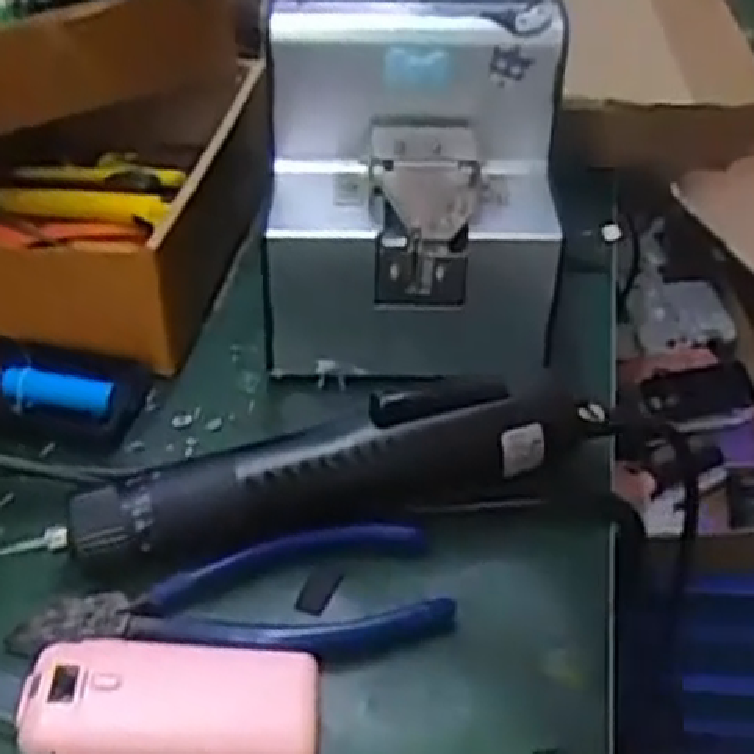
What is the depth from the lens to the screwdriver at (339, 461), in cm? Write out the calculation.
Edge pixels: (68, 539), (606, 409)
Actual size across the line of sight ≈ 21.1 cm
Apparent size = √((606 − 68)² + (539 − 409)²) = 553 px
Focal length ≈ 1110 px
Distance = focal length × actual size ÷ apparent size = 1110 × 21.1 ÷ 553 = 42.4 cm
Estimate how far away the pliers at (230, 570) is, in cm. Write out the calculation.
Edge pixels: (18, 625), (453, 625)
Actual size across the line of sight ≈ 15.5 cm
Apparent size = 453 − 18 = 435 px
Distance = focal length × actual size ÷ apparent size = 1110 × 15.5 ÷ 435 = 39.6 cm
